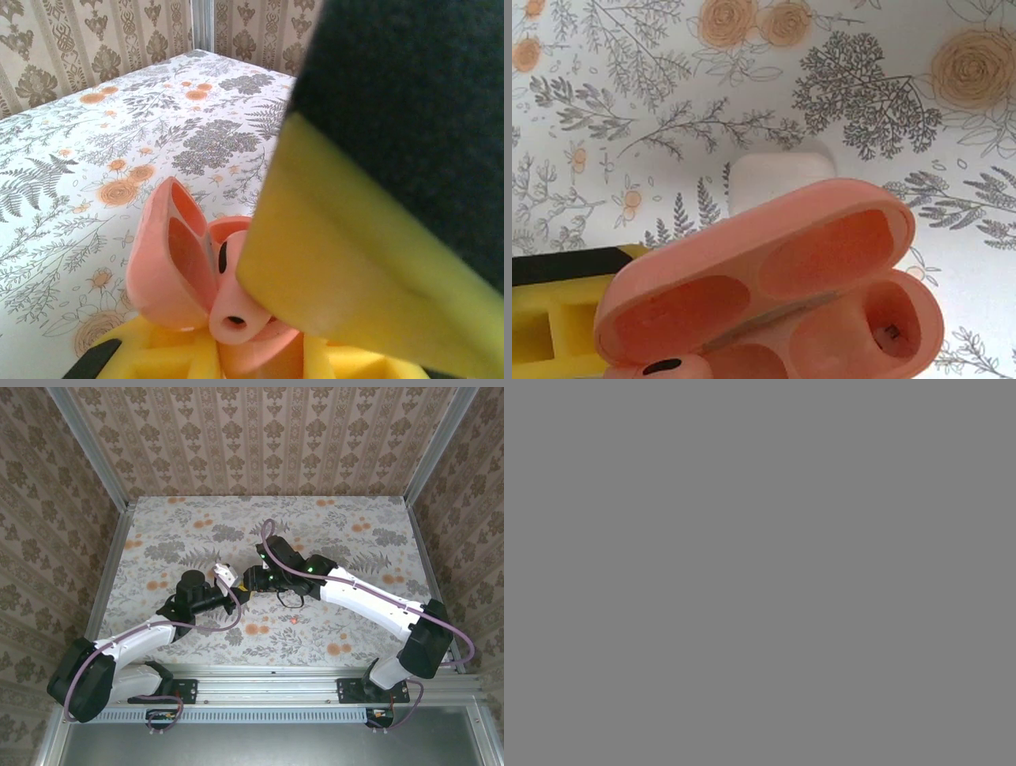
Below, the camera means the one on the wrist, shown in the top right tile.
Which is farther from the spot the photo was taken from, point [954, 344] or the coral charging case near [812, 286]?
point [954, 344]
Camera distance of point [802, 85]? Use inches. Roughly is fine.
12
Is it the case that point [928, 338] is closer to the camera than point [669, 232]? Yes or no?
yes
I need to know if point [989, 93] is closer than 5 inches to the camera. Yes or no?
no
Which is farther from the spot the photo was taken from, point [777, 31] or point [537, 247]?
point [537, 247]
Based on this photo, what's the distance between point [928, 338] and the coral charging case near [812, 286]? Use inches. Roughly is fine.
1
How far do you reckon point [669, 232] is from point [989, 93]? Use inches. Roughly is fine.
8
